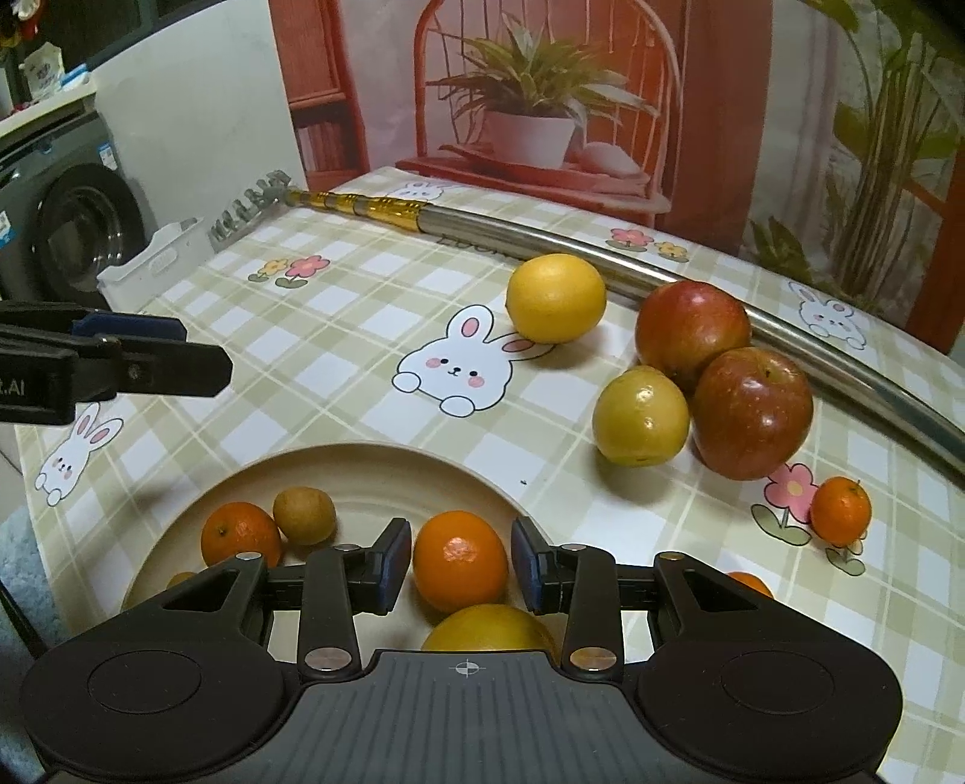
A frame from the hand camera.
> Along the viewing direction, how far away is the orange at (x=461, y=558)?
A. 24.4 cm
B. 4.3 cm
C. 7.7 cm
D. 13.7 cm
D.
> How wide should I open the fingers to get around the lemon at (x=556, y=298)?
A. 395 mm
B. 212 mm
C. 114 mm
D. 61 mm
D.
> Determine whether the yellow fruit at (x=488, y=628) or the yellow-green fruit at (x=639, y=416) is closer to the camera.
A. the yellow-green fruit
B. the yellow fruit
B.
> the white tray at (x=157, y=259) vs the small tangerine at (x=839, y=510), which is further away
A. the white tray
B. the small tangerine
A.
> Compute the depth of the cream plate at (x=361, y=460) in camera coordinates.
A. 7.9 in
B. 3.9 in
A.
